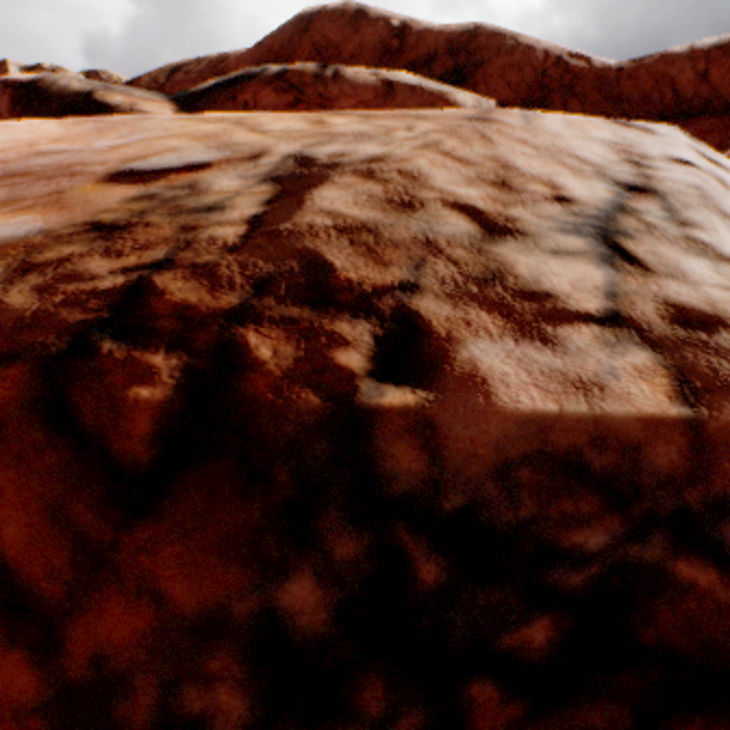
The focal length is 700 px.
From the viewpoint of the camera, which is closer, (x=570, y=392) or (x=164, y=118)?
(x=570, y=392)

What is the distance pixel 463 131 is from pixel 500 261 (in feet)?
5.60

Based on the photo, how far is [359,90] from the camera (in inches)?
577

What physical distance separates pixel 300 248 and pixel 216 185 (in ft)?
3.47

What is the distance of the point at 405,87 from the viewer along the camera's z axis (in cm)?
1451

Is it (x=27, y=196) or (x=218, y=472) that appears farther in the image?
(x=27, y=196)

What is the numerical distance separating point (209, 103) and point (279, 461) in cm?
1501

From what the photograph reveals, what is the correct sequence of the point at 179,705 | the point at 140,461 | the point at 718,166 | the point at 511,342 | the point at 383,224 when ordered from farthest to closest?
the point at 718,166, the point at 383,224, the point at 511,342, the point at 140,461, the point at 179,705

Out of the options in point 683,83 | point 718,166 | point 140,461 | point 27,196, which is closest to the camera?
point 140,461

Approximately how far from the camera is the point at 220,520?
2166mm

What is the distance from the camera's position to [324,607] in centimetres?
212

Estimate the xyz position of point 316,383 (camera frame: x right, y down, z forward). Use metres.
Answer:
(-0.15, 0.06, 2.37)

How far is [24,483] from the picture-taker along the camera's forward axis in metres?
2.15

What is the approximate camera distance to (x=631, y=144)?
4.73 m

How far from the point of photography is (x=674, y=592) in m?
2.26

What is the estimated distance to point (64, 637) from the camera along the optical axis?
2.07 m

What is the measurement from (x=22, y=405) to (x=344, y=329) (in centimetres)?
106

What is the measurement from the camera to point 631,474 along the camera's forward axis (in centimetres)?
236

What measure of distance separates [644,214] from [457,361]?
6.53 feet

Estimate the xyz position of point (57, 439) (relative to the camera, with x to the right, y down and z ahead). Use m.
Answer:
(-0.90, 0.22, 2.18)

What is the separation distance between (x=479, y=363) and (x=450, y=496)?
542mm

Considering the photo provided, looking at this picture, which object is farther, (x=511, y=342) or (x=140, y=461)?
(x=511, y=342)

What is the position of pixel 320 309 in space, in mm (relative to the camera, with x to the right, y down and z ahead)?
(-156, -214, 2717)
